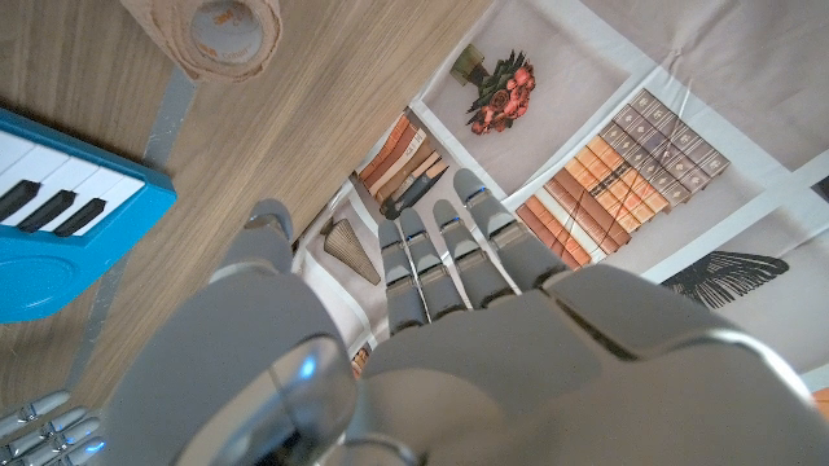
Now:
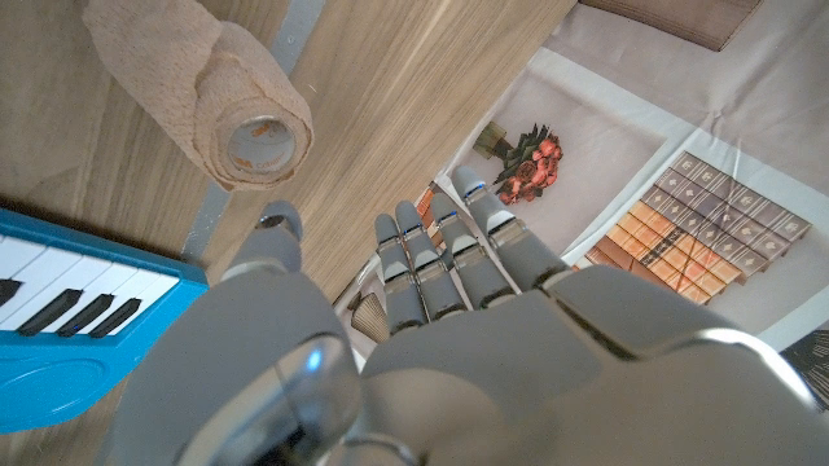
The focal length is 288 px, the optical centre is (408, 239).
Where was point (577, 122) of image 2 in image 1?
[552, 51]
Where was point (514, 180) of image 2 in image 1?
[488, 109]
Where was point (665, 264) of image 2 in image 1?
[609, 195]
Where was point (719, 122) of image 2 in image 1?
[678, 60]
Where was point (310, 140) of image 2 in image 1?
[278, 32]
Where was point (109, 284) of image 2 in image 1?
[69, 179]
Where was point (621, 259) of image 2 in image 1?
[573, 190]
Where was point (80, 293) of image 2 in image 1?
[39, 186]
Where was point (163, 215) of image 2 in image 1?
[119, 111]
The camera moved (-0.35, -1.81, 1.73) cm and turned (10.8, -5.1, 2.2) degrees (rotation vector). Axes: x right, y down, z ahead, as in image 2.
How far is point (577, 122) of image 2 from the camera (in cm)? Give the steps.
Match in image 1: (552, 51)
Lens distortion: small, but non-square pixels can throw off triangulation
Depth ≈ 33.6 cm
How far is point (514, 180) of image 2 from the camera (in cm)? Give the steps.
Match in image 1: (488, 109)
Lens distortion: small, but non-square pixels can throw off triangulation
Depth ≈ 37.4 cm
